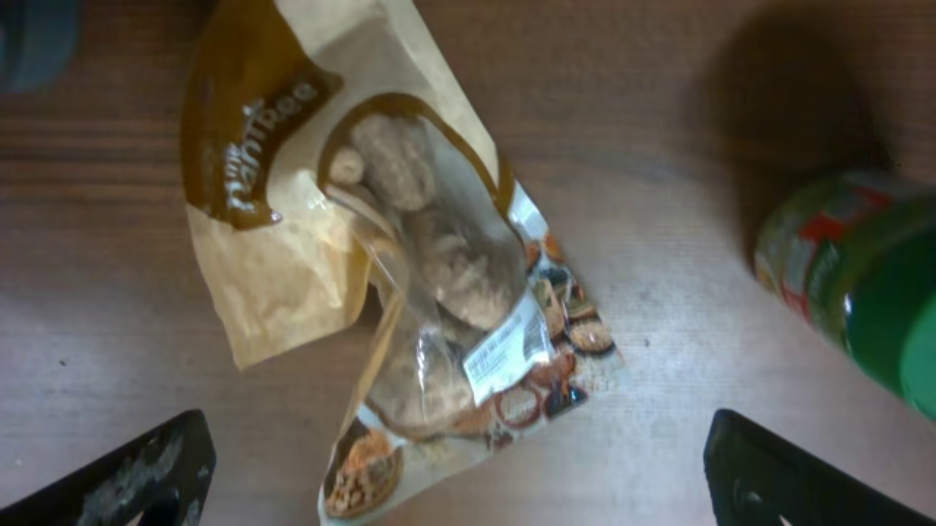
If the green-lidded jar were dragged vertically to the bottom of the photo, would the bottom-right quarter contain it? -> yes
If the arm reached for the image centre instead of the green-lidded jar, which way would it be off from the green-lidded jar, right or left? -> left
